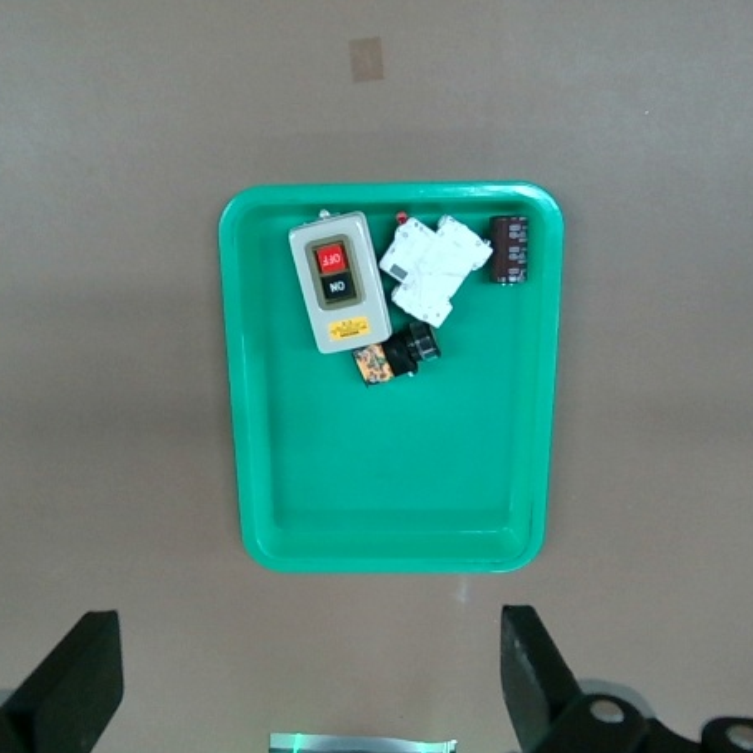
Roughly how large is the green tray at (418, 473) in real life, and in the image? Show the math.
True span ~ 32.9 cm
Edge pixels: (390, 184), (390, 571)
Span in pixels = 571 - 184 = 387 px
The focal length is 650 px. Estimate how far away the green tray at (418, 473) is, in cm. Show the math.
Depth = focal length * true span / span in pixels = 650 * 32.9 / 387 = 55.3 cm
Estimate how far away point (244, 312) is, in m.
0.510
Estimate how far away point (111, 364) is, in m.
0.556
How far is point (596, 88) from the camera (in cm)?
47.8
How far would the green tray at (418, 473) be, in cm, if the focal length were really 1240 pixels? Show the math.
Depth = focal length * true span / span in pixels = 1240 * 32.9 / 387 = 105.4 cm
